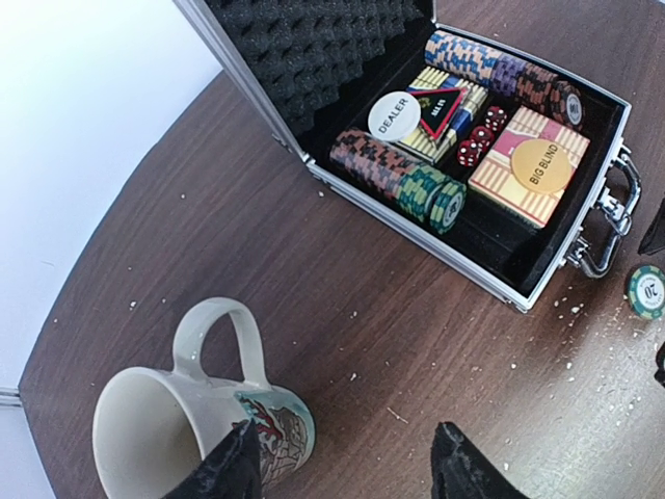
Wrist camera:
[request] Is the gold BIG BLIND button at (x=542, y=167) less than 120 mm from where the fingers end?
Options: Yes | No
[reply] No
[request] Is the white DEALER button at (x=394, y=115) sitting left or right of the fingertips?
Options: left | right
[reply] right
[request] Estimate how much forward motion is left before the fingertips draw level with the white DEALER button at (x=394, y=115).
Options: 418 mm | 230 mm | 759 mm
[reply] 230 mm
